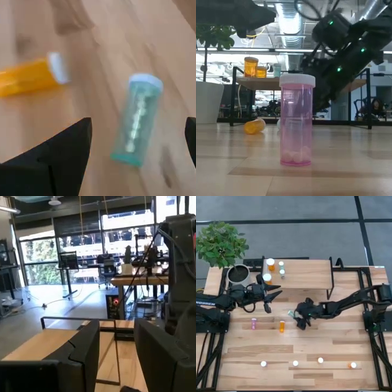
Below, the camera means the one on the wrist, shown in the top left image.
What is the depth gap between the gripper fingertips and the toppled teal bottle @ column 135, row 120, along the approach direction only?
Approximately 38 mm.
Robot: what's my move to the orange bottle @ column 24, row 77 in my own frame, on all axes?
90 mm to the left, then 13 mm up, then 52 mm forward.
